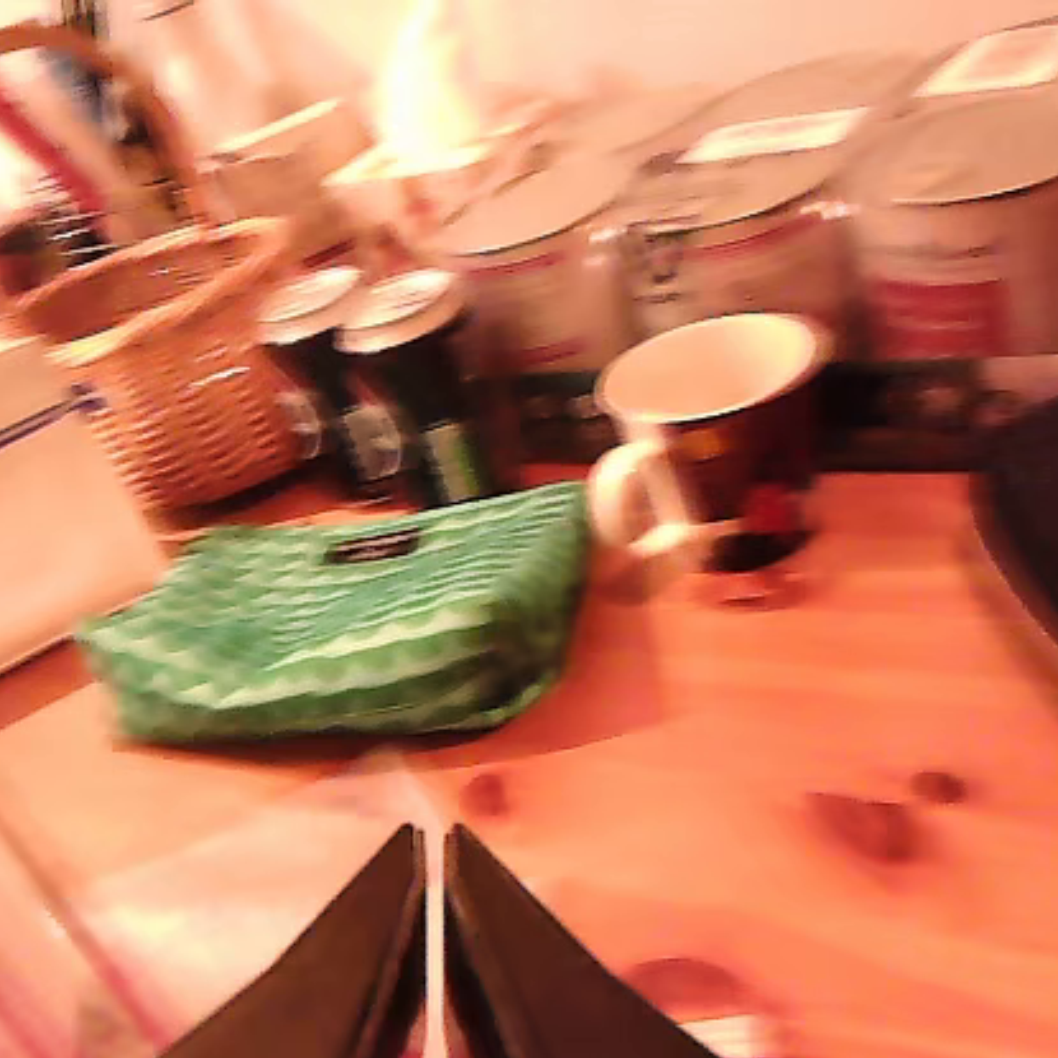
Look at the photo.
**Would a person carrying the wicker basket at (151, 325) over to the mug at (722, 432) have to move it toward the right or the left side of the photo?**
right

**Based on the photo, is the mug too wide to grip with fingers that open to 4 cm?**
yes

